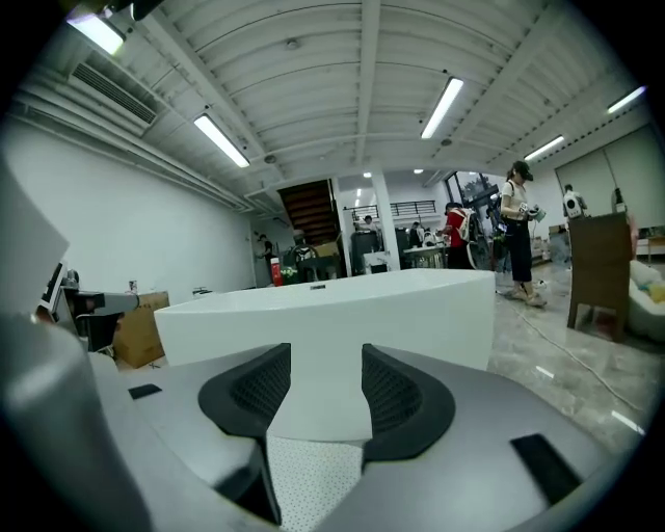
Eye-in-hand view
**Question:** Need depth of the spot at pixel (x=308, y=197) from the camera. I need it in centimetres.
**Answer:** About 389.4 cm from the camera.

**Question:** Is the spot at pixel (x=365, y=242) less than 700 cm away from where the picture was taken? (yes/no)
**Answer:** Yes.

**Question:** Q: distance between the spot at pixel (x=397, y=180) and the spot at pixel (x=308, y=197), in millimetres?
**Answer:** Estimated: 4008 mm.

